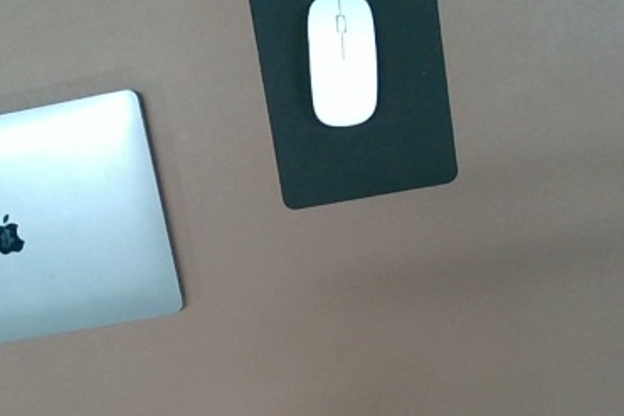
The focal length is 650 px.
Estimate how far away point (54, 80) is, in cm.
59.5
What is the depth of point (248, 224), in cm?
62.2
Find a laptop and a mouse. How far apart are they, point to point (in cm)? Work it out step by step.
Laptop: at (14, 226), depth ≈ 61.9 cm
Mouse: at (343, 54), depth ≈ 55.8 cm
Offset in the image plane ≈ 33.8 cm
Depth offset = 61.9 - 55.8 = 6.1 cm
Straight-line distance = √(offset in the image plane² + depth offset²) = √(33.8² + 6.1²) = 34.3 cm
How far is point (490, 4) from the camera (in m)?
0.577
